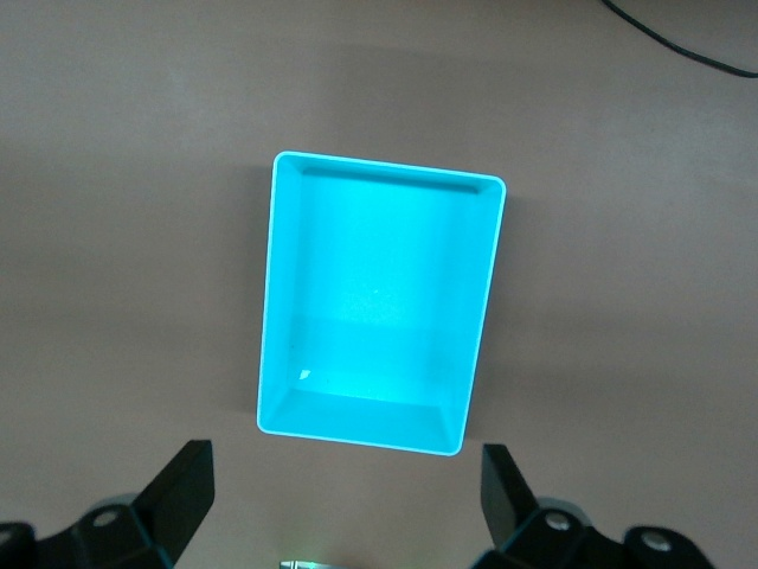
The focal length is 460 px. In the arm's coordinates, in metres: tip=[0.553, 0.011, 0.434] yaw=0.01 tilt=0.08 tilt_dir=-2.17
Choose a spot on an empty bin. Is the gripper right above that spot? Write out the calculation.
Empty bin: pixel (379, 304)
Where the gripper would land: (386, 271)
Offset right in the picture ≈ -0.009 m
Offset up in the picture ≈ -0.043 m
Picture right, in the arm's axes = (cos(yaw), sin(yaw)) = (cos(0.01), sin(0.01)) = (1.000, 0.010)
Picture up, in the arm's axes = (-sin(yaw), cos(yaw)) = (-0.010, 1.000)
Move = offset right × picture right + offset up × picture up = -0.009 × (1.000, 0.010) + (-0.043) × (-0.010, 1.000) = (-0.009, -0.043) m
Target = tip + move = (0.553, 0.011) + (-0.009, -0.043) = (0.544, -0.032) m
Distance to move = √((-0.009)² + (-0.043)²) = 0.044 m
Lined up (within 0.02 m)? 0.044 ≥ 0.02, so no
